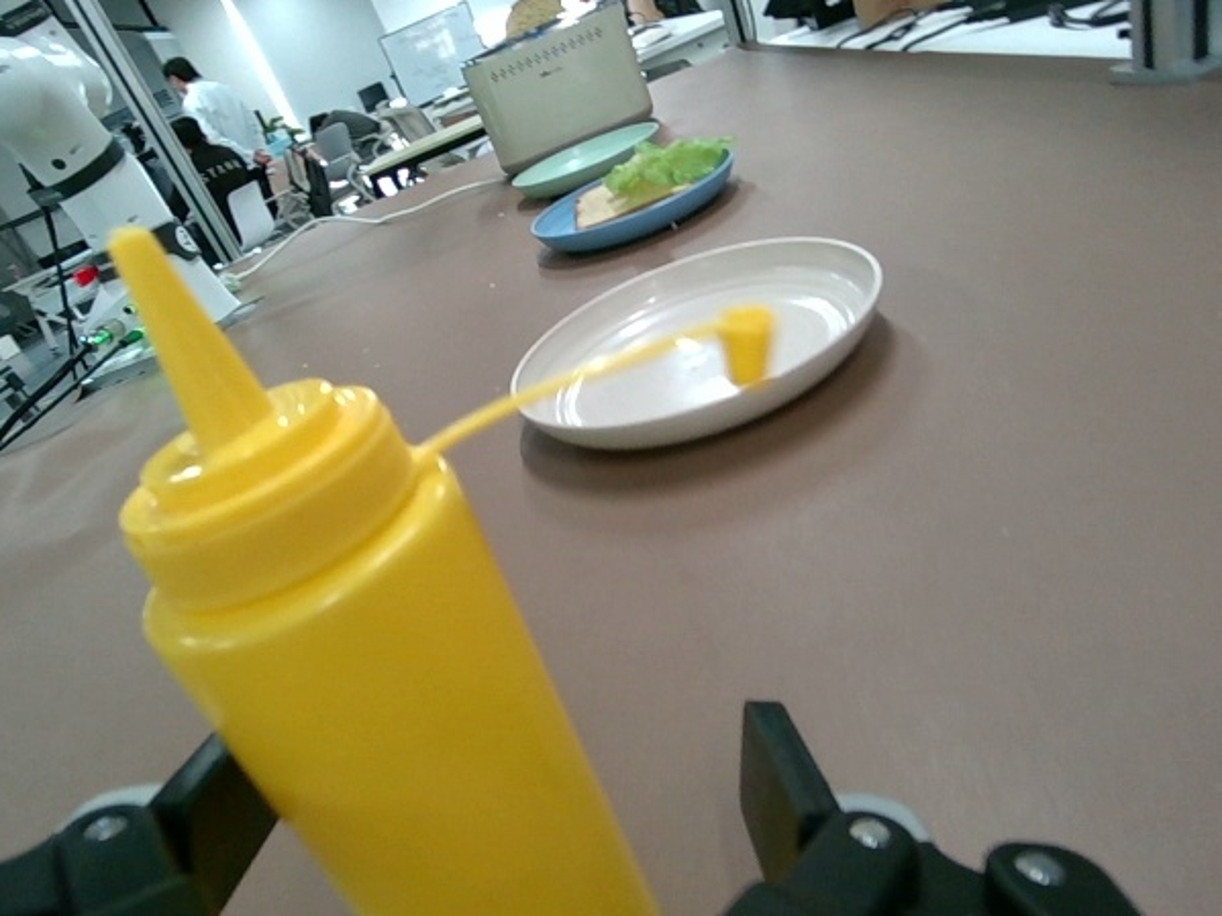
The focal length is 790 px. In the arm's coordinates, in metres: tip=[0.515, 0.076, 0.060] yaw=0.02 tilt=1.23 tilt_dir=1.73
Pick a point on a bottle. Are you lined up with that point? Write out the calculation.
Bottle: at (388, 653)
Spot straight below the gripper: (631, 891)
Error right in the picture ≈ 0.012 m (measured in the arm's xy plane; from this camera angle, the point appears left of the landing spot)
Error up in the picture ≈ -0.046 m (measured in the arm's xy plane; from this camera angle, the point appears above the landing spot)
Picture right, in the arm's axes = (cos(yaw), sin(yaw)) = (cos(0.02), sin(0.02)) = (1.000, 0.020)
Picture up, in the arm's axes = (-sin(yaw), cos(yaw)) = (-0.020, 1.000)
Move = error right × picture right + error up × picture up = 0.012 × (1.000, 0.020) + (-0.046) × (-0.020, 1.000) = (0.013, -0.046) m
Goal = tip + move = (0.515, 0.076) + (0.013, -0.046) = (0.528, 0.030) m
Length of the move = √(0.013² + (-0.046)²) = 0.048 m
Lined up (within 0.02 m)? 0.048 ≥ 0.02, so no
